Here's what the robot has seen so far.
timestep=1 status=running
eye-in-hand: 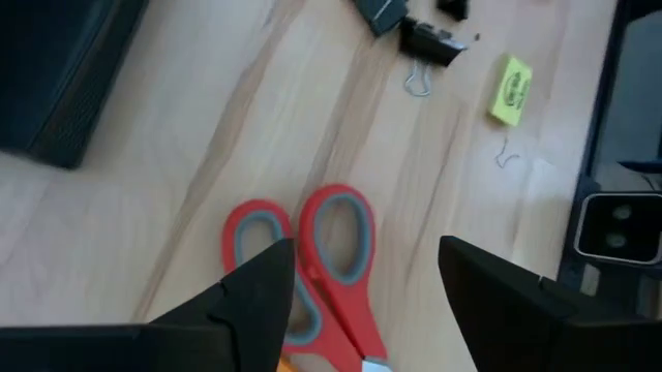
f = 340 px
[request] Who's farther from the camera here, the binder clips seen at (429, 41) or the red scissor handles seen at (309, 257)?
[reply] The binder clips.
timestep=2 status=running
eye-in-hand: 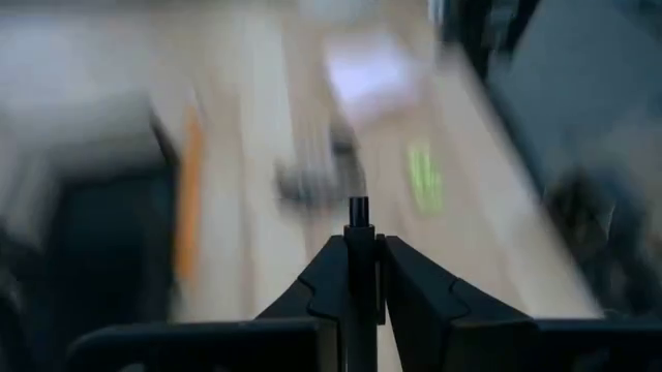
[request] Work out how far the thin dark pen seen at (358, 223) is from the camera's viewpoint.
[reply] 4.0 inches.
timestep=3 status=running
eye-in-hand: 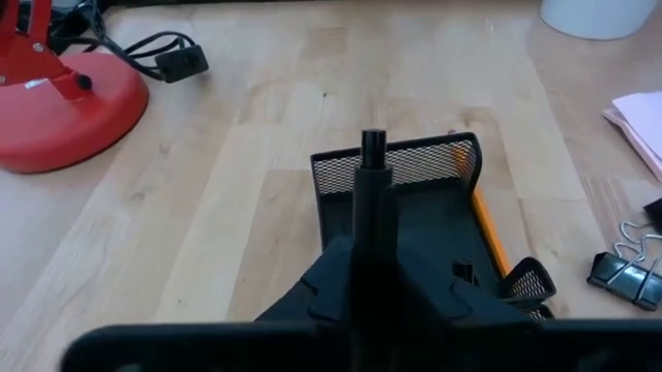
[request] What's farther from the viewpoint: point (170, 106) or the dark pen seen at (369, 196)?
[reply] Point (170, 106).
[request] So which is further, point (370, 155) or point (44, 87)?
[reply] Point (44, 87).
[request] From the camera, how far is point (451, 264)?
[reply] 8.3 inches.
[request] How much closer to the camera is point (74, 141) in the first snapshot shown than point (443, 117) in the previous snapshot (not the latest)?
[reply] 7.7 inches.
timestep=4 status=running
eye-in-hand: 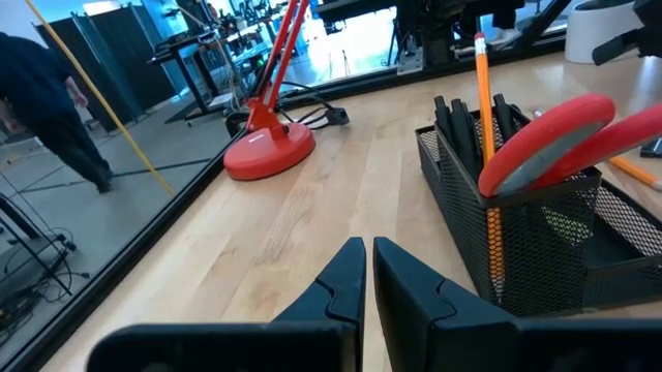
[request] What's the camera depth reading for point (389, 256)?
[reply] 3.4 inches.
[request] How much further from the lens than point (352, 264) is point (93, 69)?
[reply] 157.8 inches.
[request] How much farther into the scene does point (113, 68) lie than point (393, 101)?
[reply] 142.1 inches.
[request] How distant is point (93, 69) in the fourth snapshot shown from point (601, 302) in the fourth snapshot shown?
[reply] 205.8 inches.
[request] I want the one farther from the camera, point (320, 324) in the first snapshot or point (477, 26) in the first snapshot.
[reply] Point (477, 26) in the first snapshot.
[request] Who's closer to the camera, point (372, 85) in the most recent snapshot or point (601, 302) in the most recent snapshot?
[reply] Point (601, 302) in the most recent snapshot.
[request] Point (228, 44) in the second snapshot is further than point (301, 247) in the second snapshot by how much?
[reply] 5.4 inches.
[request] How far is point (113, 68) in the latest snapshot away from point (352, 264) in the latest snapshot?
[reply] 205.5 inches.
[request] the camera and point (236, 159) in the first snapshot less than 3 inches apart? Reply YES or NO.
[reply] NO.
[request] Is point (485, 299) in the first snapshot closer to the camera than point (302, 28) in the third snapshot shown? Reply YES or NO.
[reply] YES.
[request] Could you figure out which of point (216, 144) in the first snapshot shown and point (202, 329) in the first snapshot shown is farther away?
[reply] Point (216, 144) in the first snapshot shown.
